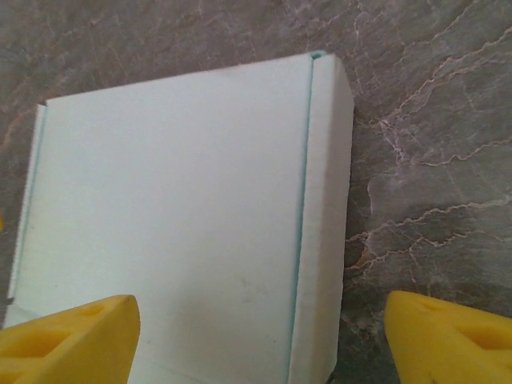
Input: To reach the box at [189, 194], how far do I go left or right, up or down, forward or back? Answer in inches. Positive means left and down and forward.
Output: [+1.0, -0.9, +1.2]
